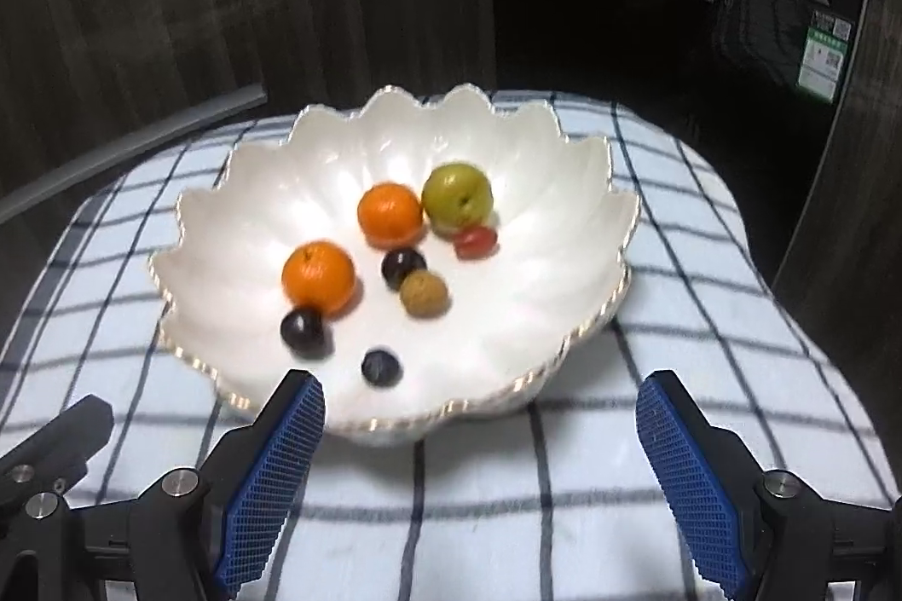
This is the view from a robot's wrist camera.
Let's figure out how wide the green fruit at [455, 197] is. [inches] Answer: Somewhere near 1.8 in.
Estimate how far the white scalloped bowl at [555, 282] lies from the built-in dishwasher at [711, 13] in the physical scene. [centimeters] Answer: Somewhere around 38.6 cm.
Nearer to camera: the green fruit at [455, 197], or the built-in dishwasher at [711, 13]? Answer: I'd say the green fruit.
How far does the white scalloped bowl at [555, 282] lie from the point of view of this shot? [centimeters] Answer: The white scalloped bowl at [555, 282] sits about 30.8 cm away.
